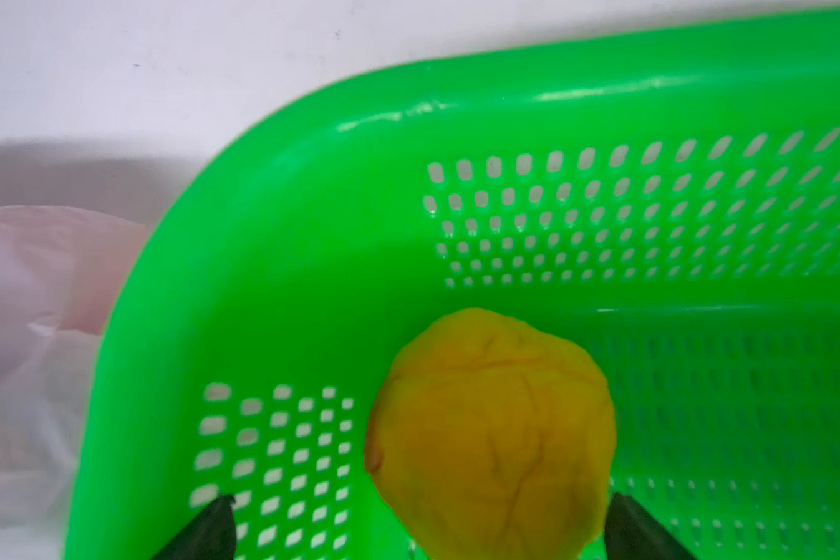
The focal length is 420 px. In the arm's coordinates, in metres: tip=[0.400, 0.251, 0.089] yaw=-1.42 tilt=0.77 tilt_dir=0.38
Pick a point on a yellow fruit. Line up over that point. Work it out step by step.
Yellow fruit: at (489, 449)
Going straight down, the gripper lands at: (425, 510)
Offset right in the picture ≈ 0.015 m
Offset up in the picture ≈ 0.014 m
Picture right, in the arm's axes = (cos(yaw), sin(yaw)) = (cos(-1.42), sin(-1.42)) = (0.150, -0.989)
Picture up, in the arm's axes = (-sin(yaw), cos(yaw)) = (0.989, 0.150)
Move = offset right × picture right + offset up × picture up = 0.015 × (0.150, -0.989) + 0.014 × (0.989, 0.150) = (0.016, -0.013) m
Target = tip + move = (0.400, 0.251) + (0.016, -0.013) = (0.416, 0.238) m
Length of the move = √(0.016² + (-0.013)²) = 0.021 m
Lined up before moving (within 0.02 m)? 0.021 ≥ 0.02, so no
